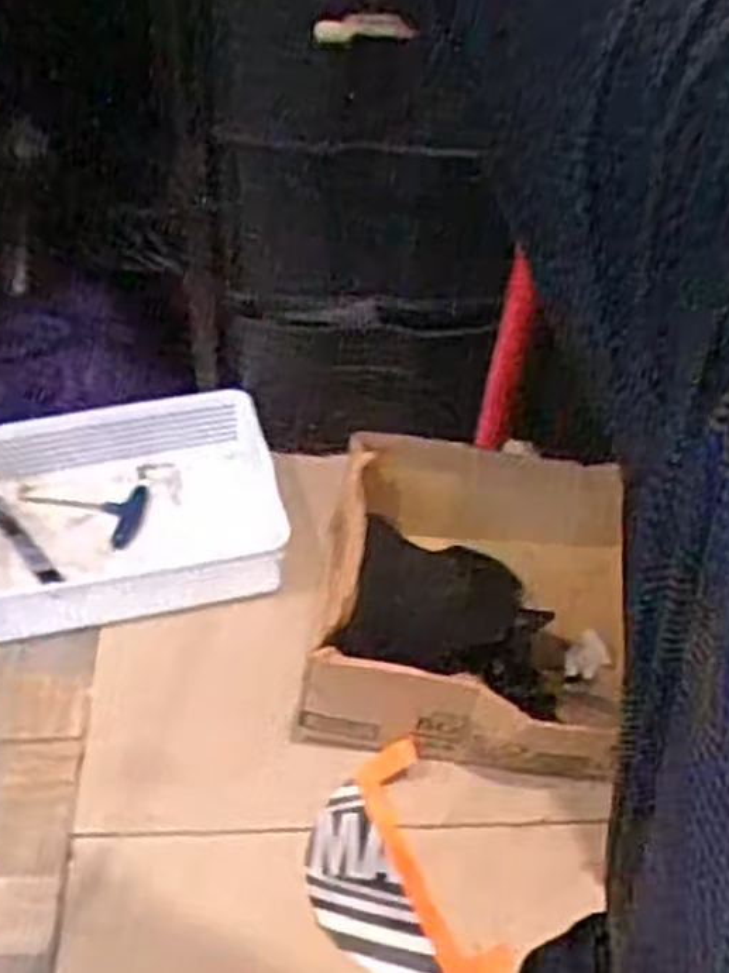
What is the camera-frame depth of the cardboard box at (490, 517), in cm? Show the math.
Opposite edges: (305, 655), (620, 697)
Physical size parallel to the image plane ≈ 31.8 cm
Size in pixels = √((620 - 305)² + (697 - 655)²) = 318 px
Focal length ≈ 1080 px
Distance = focal length × physical size / size in pixels = 1080 × 31.8 / 318 = 108.0 cm
